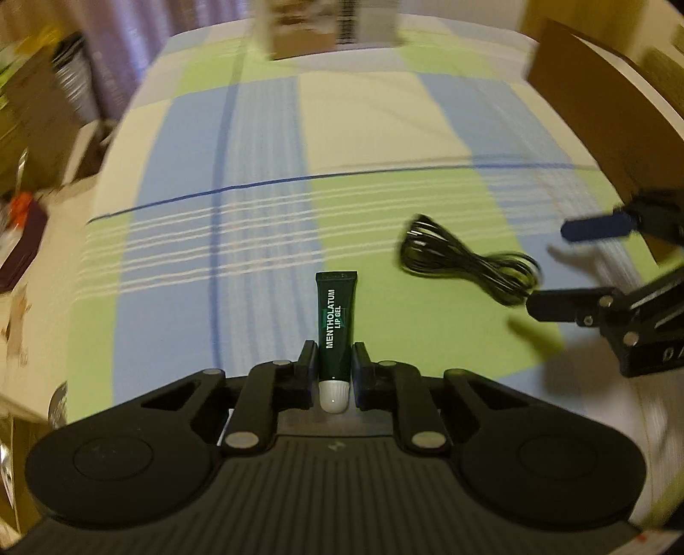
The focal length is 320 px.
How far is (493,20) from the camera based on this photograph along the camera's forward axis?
1.939ft

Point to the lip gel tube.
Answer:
(336, 324)

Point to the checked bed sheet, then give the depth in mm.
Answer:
(384, 124), 274 mm

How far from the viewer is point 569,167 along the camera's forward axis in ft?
0.88

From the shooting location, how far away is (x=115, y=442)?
0.161 feet

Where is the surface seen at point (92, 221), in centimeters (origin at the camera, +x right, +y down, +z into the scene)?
(-21.2, -4.4, 21.5)

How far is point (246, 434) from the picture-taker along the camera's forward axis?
62mm

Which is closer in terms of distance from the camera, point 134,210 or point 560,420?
point 560,420

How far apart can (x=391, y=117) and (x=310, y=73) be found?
0.404ft

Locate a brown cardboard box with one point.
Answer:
[599,111]

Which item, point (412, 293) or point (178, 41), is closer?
point (412, 293)

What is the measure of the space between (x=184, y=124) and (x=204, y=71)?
12.3 centimetres

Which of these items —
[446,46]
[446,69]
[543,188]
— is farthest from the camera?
[446,46]

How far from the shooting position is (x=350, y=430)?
0.489 feet

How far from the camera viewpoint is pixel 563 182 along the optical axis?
255mm

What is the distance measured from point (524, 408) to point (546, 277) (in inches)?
7.04

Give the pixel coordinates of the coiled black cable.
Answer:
(465,265)

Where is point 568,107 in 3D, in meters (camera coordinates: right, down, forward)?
(0.310, -0.221, 0.299)

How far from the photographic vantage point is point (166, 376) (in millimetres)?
162

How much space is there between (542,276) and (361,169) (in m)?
0.16

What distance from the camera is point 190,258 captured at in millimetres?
201
